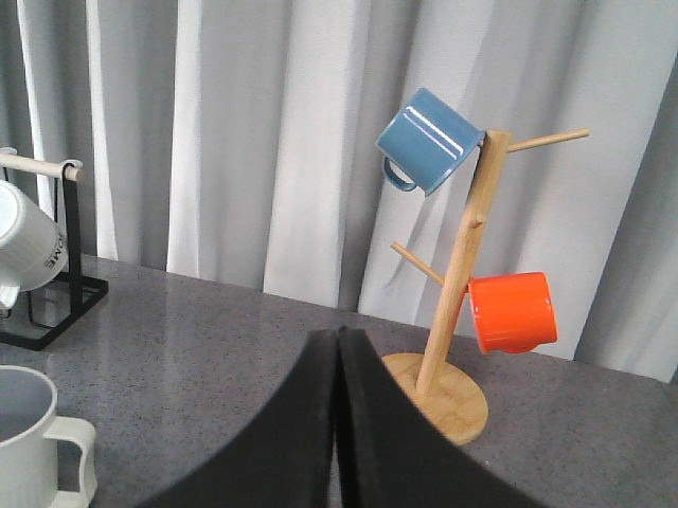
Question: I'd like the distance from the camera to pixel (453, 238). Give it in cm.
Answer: I'd estimate 63.1 centimetres.

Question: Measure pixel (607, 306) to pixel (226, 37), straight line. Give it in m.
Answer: 0.555 metres or so.

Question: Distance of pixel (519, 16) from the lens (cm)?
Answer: Estimated at 53.5 centimetres.

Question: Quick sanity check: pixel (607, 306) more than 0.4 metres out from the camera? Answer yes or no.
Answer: Yes

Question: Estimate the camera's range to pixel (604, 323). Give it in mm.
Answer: I'd say 661 millimetres.

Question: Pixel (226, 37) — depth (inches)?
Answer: Maybe 22.9 inches.

